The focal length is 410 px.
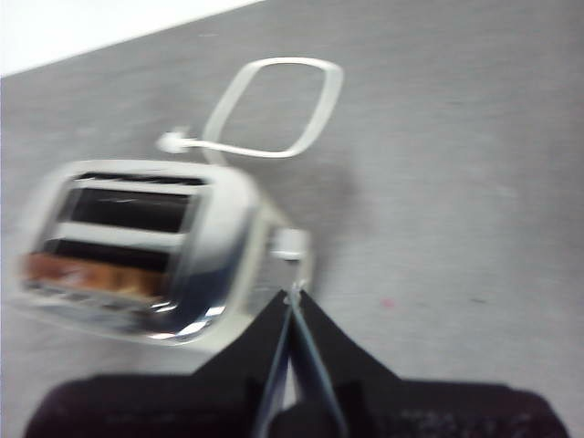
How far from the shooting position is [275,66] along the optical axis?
0.63 metres

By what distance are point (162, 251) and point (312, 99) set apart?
33.9cm

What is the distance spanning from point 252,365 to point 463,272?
395mm

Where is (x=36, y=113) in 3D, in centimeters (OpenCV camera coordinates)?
(-50.1, -19.9, 78.9)

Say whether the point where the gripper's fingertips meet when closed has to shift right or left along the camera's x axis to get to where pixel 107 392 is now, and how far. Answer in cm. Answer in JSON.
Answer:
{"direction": "left", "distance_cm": 2.5}

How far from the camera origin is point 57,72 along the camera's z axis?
82.0 cm

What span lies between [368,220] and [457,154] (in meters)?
0.13

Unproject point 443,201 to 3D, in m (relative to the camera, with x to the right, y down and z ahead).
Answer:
(0.163, -0.019, 0.469)

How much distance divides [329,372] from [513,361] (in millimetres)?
379

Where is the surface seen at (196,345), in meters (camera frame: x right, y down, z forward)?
(-0.079, 0.099, 0.318)

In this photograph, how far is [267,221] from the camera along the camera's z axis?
0.35m

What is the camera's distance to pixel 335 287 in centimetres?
47.1

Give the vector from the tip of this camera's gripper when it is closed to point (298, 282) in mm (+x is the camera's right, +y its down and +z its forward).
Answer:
(0, 41, 292)

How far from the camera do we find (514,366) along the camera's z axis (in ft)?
1.27

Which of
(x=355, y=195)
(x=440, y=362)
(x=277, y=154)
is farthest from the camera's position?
(x=277, y=154)

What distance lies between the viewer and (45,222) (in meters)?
0.39

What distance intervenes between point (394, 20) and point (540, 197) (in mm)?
326

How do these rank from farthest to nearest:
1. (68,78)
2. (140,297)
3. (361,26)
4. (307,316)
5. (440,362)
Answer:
(68,78) > (361,26) > (440,362) > (140,297) > (307,316)

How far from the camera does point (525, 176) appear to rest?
1.476 feet

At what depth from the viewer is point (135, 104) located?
27.79 inches

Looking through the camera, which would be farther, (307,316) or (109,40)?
(109,40)

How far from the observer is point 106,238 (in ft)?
1.20

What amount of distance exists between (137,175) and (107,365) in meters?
0.29

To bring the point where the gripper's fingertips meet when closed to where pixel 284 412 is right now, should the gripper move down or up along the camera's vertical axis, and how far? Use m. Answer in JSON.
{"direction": "down", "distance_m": 0.018}

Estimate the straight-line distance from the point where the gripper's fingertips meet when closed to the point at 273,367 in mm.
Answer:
50

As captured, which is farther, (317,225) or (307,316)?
(317,225)

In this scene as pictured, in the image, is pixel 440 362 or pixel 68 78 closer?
pixel 440 362
